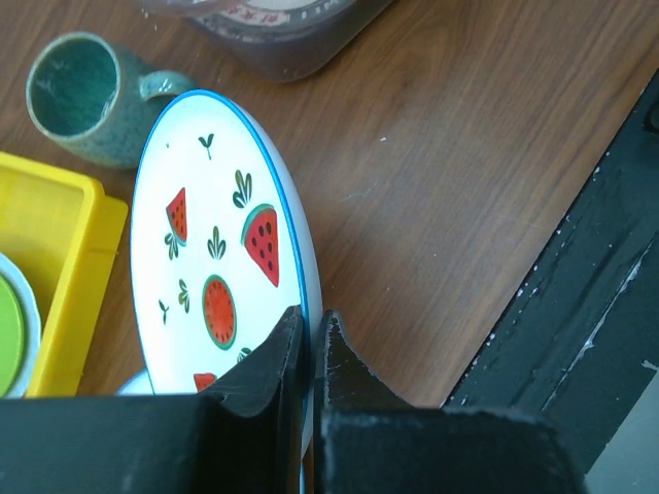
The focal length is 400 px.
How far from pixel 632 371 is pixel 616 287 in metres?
0.063

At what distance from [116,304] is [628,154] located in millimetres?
477

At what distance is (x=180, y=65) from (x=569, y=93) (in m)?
0.362

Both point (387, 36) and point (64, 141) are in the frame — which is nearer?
point (64, 141)

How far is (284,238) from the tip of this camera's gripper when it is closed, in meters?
0.035

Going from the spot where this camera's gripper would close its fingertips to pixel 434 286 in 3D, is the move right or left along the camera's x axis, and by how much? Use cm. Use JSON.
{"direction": "right", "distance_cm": 9.1}

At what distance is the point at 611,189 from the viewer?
0.314m

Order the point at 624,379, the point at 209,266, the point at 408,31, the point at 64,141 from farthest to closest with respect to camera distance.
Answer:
the point at 408,31, the point at 64,141, the point at 624,379, the point at 209,266

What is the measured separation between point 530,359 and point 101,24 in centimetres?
53.4

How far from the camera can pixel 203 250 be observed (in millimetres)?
228

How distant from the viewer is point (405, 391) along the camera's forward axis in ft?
1.109

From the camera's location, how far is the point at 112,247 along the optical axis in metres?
0.388

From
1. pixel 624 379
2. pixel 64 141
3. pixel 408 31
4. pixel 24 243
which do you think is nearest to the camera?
pixel 624 379

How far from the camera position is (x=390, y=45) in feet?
1.178

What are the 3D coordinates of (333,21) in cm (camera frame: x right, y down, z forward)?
(-0.2, -18.1, 31.4)

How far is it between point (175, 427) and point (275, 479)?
3.6 cm

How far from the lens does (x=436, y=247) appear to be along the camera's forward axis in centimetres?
34.0

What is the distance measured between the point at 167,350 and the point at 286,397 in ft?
0.752

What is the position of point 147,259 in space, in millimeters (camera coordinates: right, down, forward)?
(-130, 7, 275)

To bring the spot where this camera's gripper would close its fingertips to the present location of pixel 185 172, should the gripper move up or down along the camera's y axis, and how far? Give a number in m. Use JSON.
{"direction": "up", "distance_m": 0.070}

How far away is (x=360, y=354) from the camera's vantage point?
13.68 inches

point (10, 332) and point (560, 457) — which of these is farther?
point (10, 332)

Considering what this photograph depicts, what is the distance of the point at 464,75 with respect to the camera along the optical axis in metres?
0.345

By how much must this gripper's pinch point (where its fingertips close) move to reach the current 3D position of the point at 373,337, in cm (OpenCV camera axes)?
(4.0, 5.0, 19.8)

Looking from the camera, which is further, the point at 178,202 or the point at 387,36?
the point at 387,36

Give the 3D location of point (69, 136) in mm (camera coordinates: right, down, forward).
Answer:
(-237, -101, 353)

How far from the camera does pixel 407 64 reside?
13.99 inches
